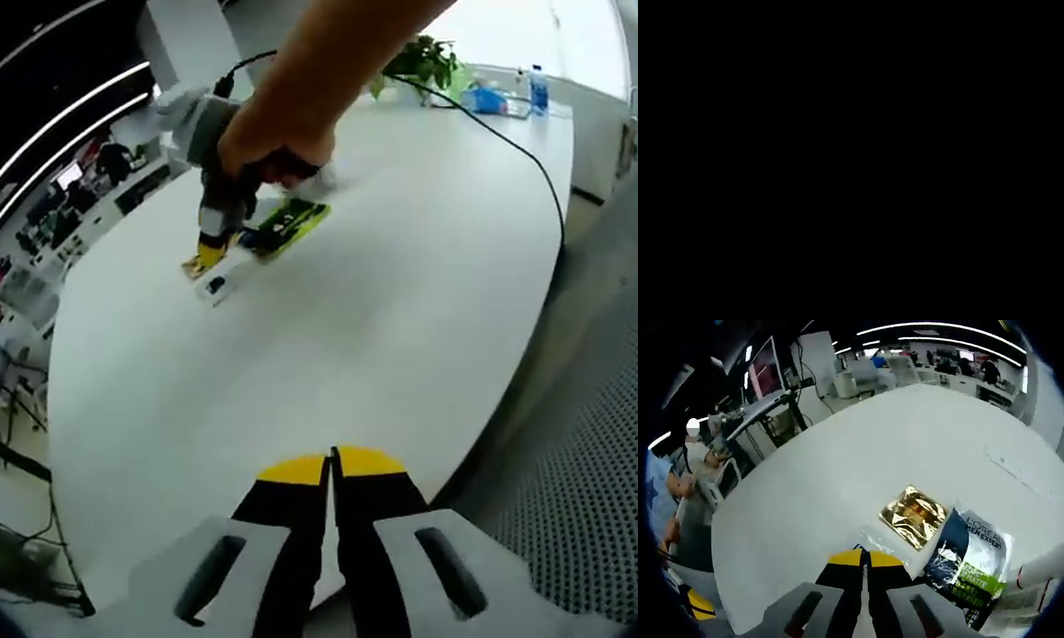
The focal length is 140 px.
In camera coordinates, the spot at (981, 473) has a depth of 16.9 centimetres.
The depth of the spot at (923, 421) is 29.5 centimetres.
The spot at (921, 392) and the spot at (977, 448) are 43.5 centimetres apart.
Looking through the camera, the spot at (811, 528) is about 16.8 centimetres away.
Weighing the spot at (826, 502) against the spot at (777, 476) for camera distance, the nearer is the spot at (826, 502).
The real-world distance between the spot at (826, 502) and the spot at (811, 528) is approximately 4.2 centimetres.
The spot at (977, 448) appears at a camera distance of 20.6 centimetres.
